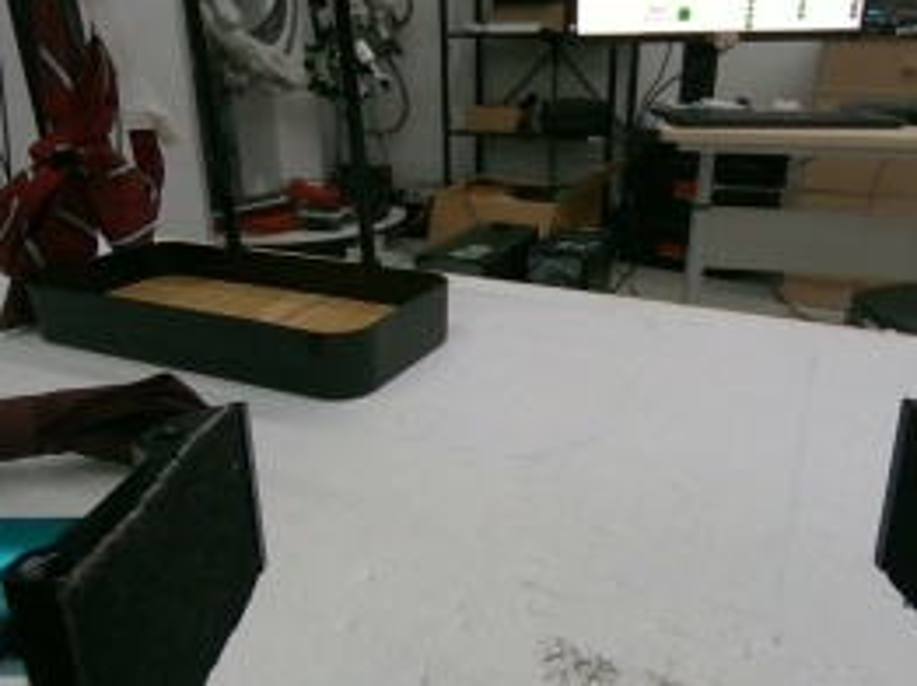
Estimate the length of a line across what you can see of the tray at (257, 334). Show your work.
Real size ≈ 19.9 cm
Opposite edges: (28, 289), (438, 343)
Size in pixels = √((438 − 28)² + (343 − 289)²) = 414 px
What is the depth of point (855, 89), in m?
2.202
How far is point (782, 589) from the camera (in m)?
0.209
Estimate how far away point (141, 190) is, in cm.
41.0
